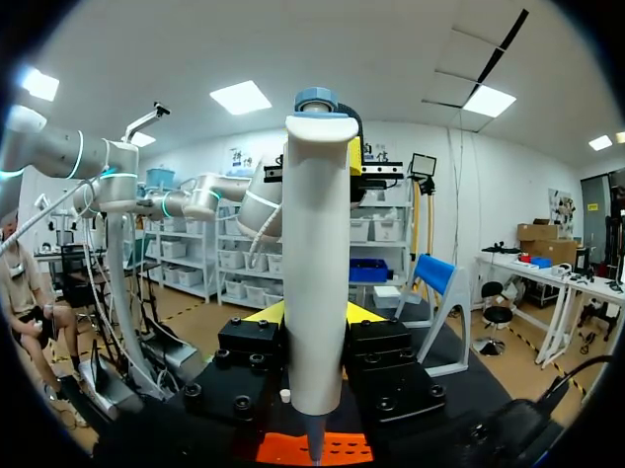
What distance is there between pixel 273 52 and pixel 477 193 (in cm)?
309.3

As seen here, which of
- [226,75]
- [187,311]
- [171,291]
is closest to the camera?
[226,75]

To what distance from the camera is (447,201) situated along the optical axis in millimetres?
2386

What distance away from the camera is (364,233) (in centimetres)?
205.8

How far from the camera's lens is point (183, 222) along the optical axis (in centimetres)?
295.7

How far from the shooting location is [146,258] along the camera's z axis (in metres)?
3.21

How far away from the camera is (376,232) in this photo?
206.7 cm

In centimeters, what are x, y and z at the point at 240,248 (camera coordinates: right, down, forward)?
(-106.8, 21.6, 296.5)

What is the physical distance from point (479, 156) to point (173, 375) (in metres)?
4.14

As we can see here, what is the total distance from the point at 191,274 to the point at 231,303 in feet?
2.76

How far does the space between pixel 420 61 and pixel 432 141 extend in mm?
1423

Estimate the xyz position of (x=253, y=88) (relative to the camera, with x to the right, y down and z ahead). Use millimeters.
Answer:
(-666, -1598, 1825)

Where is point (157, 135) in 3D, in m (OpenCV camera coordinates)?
(-2.778, -1.710, 2.635)

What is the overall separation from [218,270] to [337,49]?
2.81m

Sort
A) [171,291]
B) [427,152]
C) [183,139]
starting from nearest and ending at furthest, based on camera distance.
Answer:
[427,152], [171,291], [183,139]

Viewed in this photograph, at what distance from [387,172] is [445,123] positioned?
3.19 meters

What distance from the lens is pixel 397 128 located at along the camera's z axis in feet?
8.23

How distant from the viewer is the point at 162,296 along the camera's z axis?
2.48 metres

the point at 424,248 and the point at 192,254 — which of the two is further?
the point at 192,254

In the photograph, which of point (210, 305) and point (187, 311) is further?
point (210, 305)

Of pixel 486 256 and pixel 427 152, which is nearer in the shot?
pixel 486 256

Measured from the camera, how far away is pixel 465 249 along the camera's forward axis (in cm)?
234.7

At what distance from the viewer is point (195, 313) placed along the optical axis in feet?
7.17
